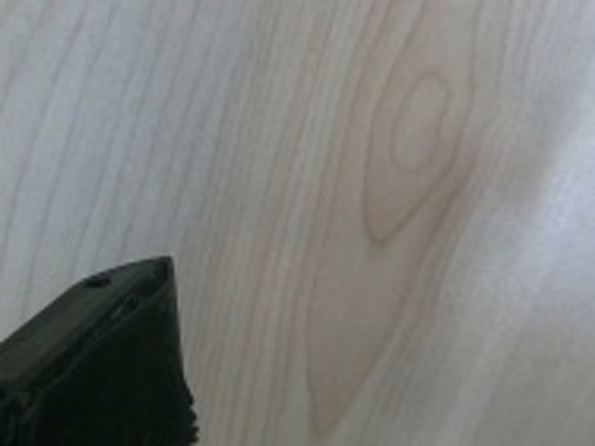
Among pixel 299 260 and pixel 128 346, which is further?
pixel 299 260

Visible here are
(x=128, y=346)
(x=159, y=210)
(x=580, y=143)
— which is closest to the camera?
(x=128, y=346)

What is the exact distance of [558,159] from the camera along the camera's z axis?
16.5 centimetres

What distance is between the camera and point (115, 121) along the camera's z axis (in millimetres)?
182

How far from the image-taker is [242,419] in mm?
192

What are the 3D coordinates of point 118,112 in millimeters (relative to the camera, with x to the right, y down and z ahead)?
(-43, -27, 182)

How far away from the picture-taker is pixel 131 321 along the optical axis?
0.09m

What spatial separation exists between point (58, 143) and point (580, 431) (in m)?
0.16

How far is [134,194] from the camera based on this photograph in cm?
18.5

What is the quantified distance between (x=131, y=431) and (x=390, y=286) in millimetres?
104

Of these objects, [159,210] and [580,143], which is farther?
[159,210]

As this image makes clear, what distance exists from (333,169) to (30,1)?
8.3cm

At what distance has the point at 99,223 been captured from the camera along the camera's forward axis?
0.617ft

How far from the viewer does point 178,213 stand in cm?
18.4

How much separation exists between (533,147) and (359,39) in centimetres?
5.0

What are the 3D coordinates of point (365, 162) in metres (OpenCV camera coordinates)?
(0.017, -0.015, 0.173)

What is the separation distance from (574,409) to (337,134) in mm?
97

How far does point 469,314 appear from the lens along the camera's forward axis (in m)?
0.18

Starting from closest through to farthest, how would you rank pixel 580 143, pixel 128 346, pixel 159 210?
pixel 128 346
pixel 580 143
pixel 159 210

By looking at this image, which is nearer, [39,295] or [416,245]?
[416,245]

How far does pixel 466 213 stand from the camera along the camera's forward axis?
0.17m

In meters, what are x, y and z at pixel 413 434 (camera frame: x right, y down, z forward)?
(0.032, 0.059, 0.185)
